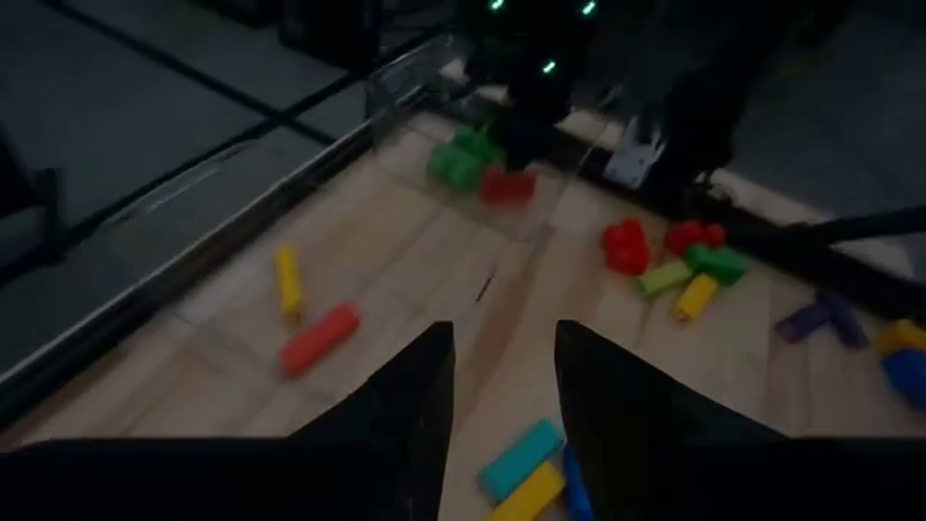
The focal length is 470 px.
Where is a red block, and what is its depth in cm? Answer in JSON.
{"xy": [507, 185], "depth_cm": 56.6}
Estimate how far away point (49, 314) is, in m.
1.199
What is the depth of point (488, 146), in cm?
55.5
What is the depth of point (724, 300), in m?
0.545
